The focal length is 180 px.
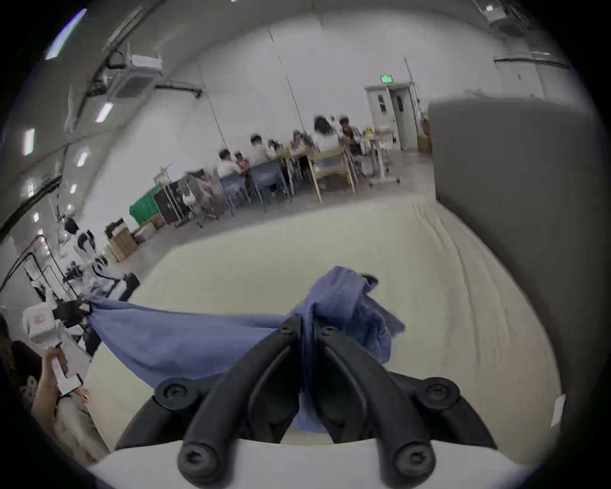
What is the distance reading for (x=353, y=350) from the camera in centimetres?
8.0

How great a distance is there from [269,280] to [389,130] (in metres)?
2.693

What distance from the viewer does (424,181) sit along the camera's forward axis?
7.318ft

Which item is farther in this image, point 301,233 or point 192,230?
point 192,230

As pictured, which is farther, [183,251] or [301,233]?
[183,251]

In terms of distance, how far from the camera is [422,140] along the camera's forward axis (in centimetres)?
384.8

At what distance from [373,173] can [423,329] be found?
3.329 m

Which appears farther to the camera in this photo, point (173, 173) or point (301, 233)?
point (173, 173)

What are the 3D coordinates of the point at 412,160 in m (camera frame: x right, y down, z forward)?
(2.529, -2.004, 3.516)

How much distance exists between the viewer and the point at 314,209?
2.360 metres

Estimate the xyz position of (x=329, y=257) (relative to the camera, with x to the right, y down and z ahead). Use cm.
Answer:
(8.6, 4.5, 65.1)

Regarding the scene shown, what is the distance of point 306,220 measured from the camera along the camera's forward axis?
3.194 feet

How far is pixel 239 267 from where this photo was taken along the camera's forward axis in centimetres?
76.5

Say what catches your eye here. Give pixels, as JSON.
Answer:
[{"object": "shirt", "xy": [185, 336]}]

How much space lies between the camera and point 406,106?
3.909m

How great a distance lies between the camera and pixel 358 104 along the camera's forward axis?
13.139 feet

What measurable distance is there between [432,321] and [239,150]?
622.8 centimetres

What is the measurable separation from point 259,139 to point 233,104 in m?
3.227
